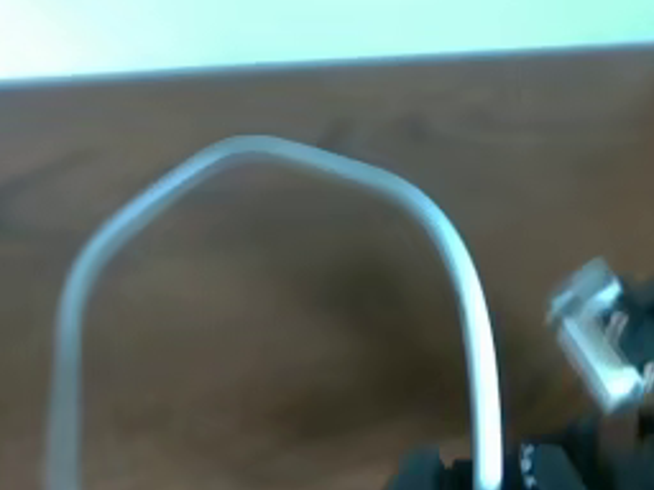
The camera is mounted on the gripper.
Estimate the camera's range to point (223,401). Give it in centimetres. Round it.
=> About 51 cm.
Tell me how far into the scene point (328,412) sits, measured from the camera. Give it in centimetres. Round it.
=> 53 cm or so.
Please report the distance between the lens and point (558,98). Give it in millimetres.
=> Its depth is about 816 mm.
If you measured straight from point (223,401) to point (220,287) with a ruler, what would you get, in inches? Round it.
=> That's roughly 3 in.
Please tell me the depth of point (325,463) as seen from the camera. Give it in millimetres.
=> Looks like 510 mm.
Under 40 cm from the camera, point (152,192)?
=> no
